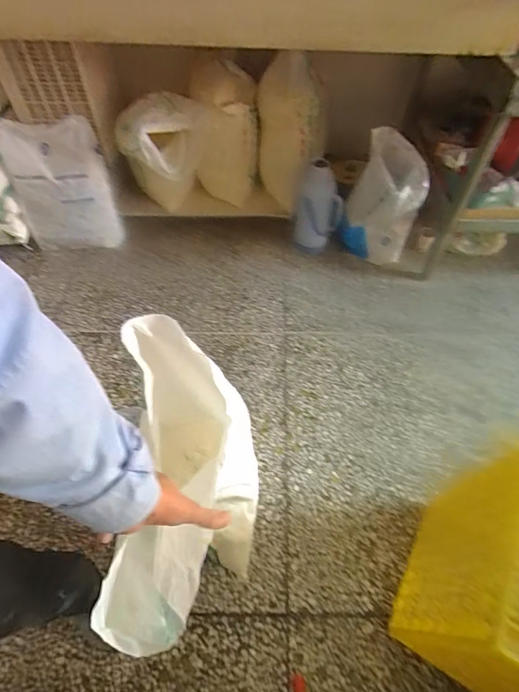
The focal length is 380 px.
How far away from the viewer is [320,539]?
1038mm

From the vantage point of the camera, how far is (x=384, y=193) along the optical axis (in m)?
1.368

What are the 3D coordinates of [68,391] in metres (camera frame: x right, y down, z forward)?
(-0.140, 0.033, 0.279)

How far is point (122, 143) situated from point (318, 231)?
851mm

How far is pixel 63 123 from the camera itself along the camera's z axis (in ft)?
4.401

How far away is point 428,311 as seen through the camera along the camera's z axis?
1527 mm

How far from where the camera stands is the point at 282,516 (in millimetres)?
1076

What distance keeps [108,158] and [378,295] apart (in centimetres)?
125.6

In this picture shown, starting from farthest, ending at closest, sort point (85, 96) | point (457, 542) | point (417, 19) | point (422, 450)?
1. point (85, 96)
2. point (422, 450)
3. point (417, 19)
4. point (457, 542)

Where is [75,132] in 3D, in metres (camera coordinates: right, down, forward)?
(-0.656, -0.761, 1.352)

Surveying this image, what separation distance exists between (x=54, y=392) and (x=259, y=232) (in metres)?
1.562

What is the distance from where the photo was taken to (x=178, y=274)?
1610 mm

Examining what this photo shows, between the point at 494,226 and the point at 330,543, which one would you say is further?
the point at 494,226

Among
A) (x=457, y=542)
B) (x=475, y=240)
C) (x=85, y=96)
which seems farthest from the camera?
(x=475, y=240)

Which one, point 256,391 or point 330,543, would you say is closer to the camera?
point 330,543

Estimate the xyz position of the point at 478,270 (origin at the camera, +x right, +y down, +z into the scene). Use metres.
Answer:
(0.948, -0.328, 1.643)

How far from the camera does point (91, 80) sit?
1288 millimetres

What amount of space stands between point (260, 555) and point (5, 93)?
5.572 ft

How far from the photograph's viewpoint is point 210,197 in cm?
177.1

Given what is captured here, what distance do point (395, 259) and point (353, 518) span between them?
1110 mm

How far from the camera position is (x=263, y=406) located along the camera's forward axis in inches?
50.10

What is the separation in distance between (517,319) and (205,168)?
1483 mm

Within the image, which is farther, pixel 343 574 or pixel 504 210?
pixel 504 210
